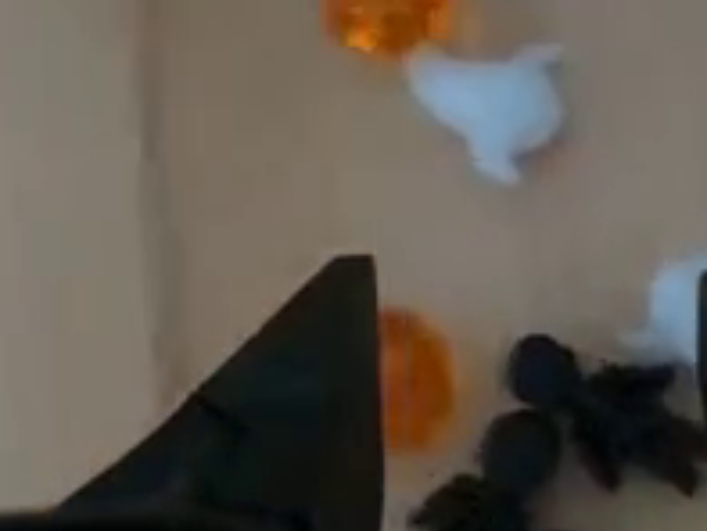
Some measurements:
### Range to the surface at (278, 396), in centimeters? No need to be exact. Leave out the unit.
8

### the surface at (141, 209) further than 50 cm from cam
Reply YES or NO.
NO

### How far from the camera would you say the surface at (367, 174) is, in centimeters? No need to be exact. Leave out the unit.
20

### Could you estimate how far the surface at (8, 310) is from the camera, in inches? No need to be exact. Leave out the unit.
8

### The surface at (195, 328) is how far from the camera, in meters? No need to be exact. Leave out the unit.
0.20

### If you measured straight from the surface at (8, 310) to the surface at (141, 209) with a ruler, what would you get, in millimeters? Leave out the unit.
29

